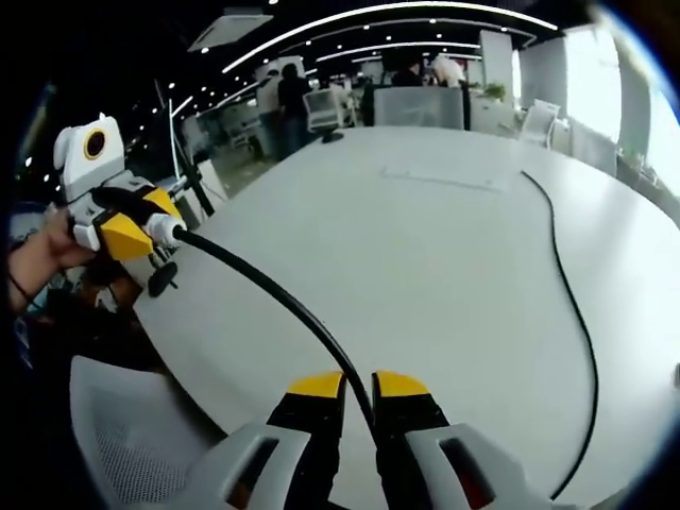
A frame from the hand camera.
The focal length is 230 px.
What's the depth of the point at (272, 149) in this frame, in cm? About 328.4 cm.
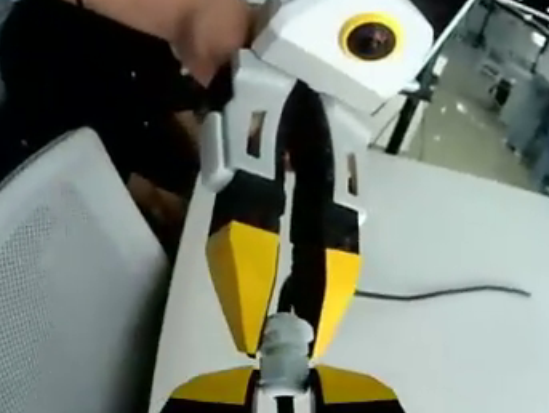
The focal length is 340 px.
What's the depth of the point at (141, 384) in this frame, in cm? About 27.4 cm.
